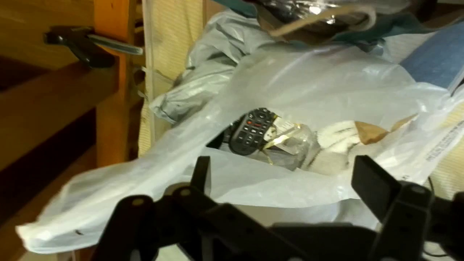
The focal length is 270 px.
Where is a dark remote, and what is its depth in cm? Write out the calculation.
Position in the image: (247, 140)
Endpoints: (235, 125), (264, 135)
Size in pixels = sqrt((264 - 235)^2 + (135 - 125)^2) = 31 px
Actual size: about 4.6 cm
Depth = focal length * actual size / size in pixels = 270 * 4.6 / 31 = 40.1 cm
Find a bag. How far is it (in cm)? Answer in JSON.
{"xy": [327, 85], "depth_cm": 25.0}
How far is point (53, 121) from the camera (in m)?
0.42
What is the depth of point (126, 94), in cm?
56.9
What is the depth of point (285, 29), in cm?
25.8
